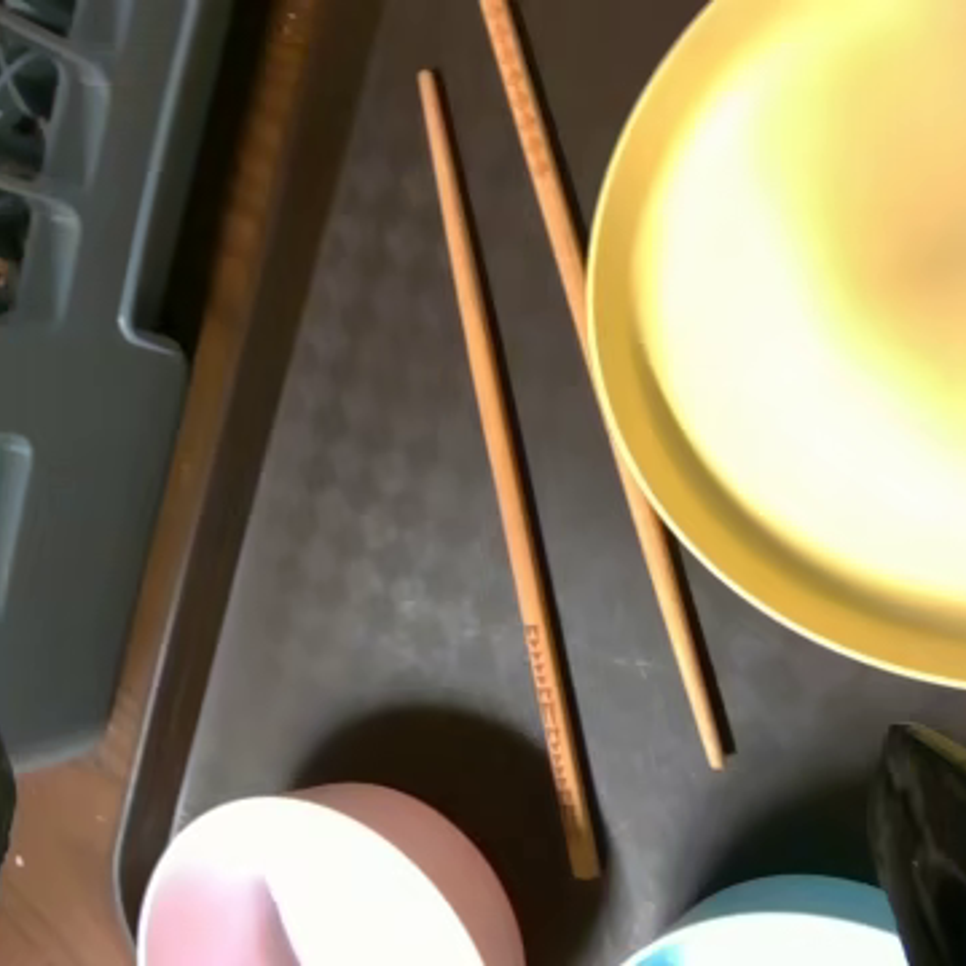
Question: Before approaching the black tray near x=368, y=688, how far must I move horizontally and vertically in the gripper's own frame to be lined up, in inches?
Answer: Left 0.8 inches, down 4.2 inches

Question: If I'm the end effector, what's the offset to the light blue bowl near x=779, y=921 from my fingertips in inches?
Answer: Right 3.0 inches, down 3.7 inches, forward 2.4 inches

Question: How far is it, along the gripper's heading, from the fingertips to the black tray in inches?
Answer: 6.1 inches

